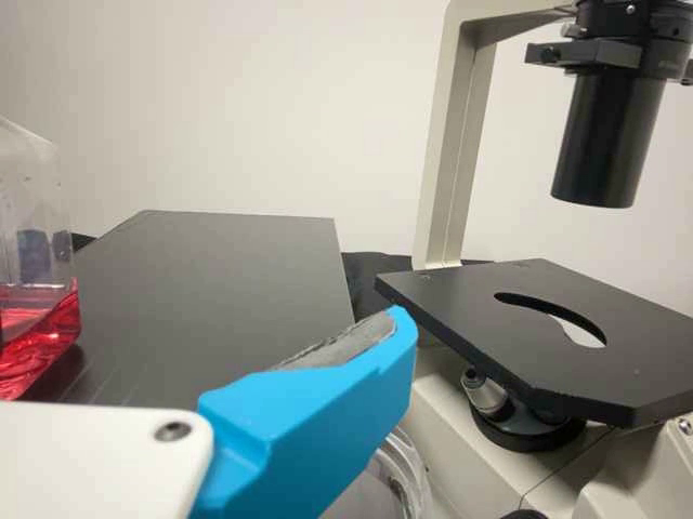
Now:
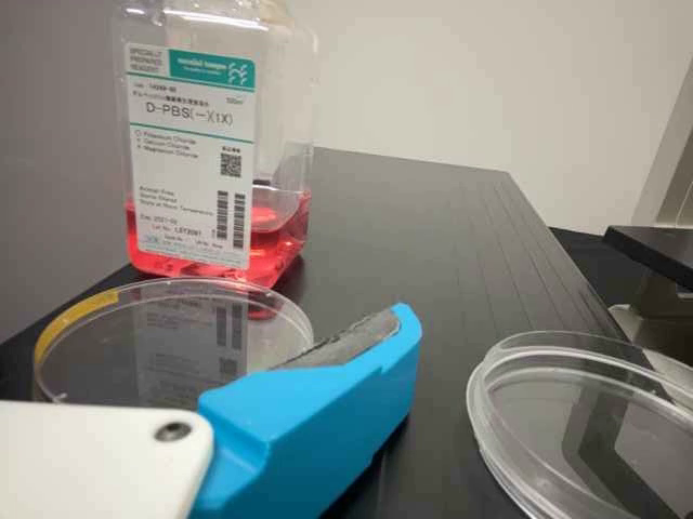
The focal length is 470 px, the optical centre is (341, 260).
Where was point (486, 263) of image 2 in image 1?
[274, 321]
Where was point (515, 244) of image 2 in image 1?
[309, 297]
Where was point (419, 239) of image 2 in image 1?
[217, 305]
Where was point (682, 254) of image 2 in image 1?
[422, 294]
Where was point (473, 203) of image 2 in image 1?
[286, 259]
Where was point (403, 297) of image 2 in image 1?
[175, 372]
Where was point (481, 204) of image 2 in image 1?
[293, 259]
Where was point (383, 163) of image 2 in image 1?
[211, 226]
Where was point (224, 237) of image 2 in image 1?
out of view
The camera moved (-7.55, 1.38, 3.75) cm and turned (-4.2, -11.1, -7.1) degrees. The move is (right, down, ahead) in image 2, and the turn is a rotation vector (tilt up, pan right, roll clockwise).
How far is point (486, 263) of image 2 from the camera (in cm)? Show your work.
Match in image 1: (274, 321)
Lens distortion: small
Corrected for the turn = (274, 321) rotated by (4.2, 11.1, 7.1) degrees = (361, 283)
Parallax in x = 361 - 486 = -125 px
Pixels from centre = 361 - 341 = 20 px
Depth = (focal length * move right - pixels from centre * move ahead) / parallax = (470 * (-7.55) - 20 * 3.75) / (-125) = (-3548.5 - 75) / (-125) = -3623.5 / (-125) = 29.0 cm
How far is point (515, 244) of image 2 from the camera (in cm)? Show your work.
Match in image 1: (309, 297)
Lens distortion: small
Corrected for the turn = (309, 297) rotated by (4.2, 11.1, 7.1) degrees = (398, 264)
Parallax in x = 398 - 515 = -117 px
Pixels from centre = 398 - 341 = 57 px
Depth = (focal length * move right - pixels from centre * move ahead) / parallax = (470 * (-7.55) - 57 * 3.75) / (-117) = (-3548.5 - 213.75) / (-117) = -3762.25 / (-117) = 32.2 cm
